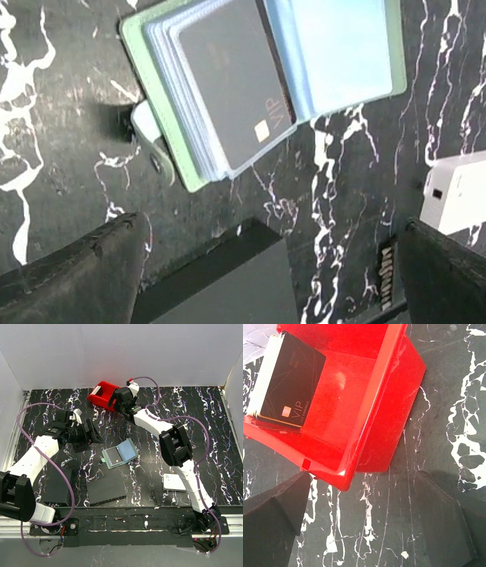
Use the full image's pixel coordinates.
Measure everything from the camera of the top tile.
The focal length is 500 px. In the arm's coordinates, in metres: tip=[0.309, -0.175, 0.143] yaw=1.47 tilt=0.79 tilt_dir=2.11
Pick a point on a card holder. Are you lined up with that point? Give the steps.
Card holder: at (340, 24)
Where the gripper would land if lowered vertically: (103, 115)
Error right in the image ≈ 0.131 m
Error up in the image ≈ 0.033 m
Image right, in the arm's axes = (cos(yaw), sin(yaw)) = (cos(1.47), sin(1.47)) = (0.101, 0.995)
Image up, in the arm's axes = (-sin(yaw), cos(yaw)) = (-0.995, 0.101)
Move = error right * image right + error up * image up = 0.131 * (0.101, 0.995) + 0.033 * (-0.995, 0.101) = (-0.020, 0.134) m
Target = tip + move = (0.309, -0.175) + (-0.020, 0.134) = (0.289, -0.041) m
Length of the move = sqrt((-0.020)^2 + 0.134^2) = 0.135 m
Lined up (within 0.02 m)? 0.135 >= 0.02, so no
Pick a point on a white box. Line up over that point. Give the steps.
White box: at (468, 190)
Where the gripper would land if lowered vertically: (103, 115)
Error right in the image ≈ 0.319 m
Error up in the image ≈ -0.138 m
Image right, in the arm's axes = (cos(yaw), sin(yaw)) = (cos(1.47), sin(1.47)) = (0.101, 0.995)
Image up, in the arm's axes = (-sin(yaw), cos(yaw)) = (-0.995, 0.101)
Move = error right * image right + error up * image up = 0.319 * (0.101, 0.995) + (-0.138) * (-0.995, 0.101) = (0.170, 0.303) m
Target = tip + move = (0.309, -0.175) + (0.170, 0.303) = (0.479, 0.128) m
Length of the move = sqrt(0.170^2 + 0.303^2) = 0.347 m
Lined up already (within 0.02 m)? 0.347 >= 0.02, so no
